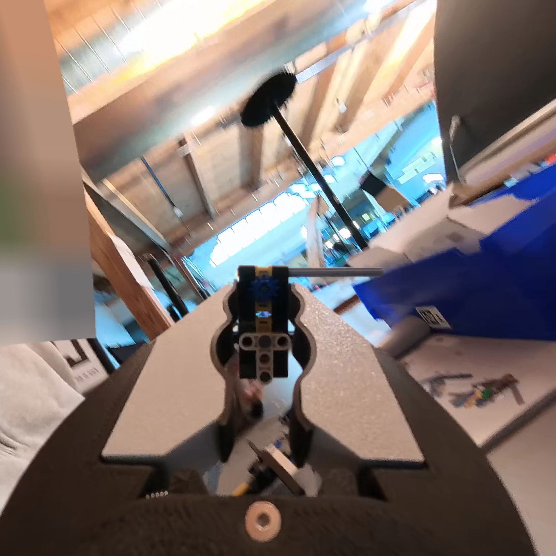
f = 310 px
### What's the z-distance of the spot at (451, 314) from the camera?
12.9 inches

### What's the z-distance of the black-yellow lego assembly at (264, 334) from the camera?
5.5 inches

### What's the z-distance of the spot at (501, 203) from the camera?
10.2 inches

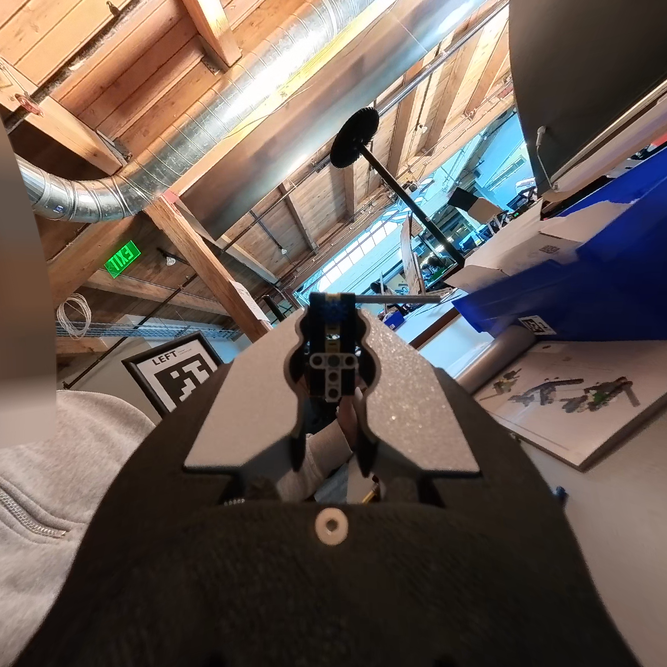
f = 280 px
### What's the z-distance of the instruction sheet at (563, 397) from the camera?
9.5 inches

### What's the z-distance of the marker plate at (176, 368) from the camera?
33.4 inches

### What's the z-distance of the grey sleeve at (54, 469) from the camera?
9.8 inches

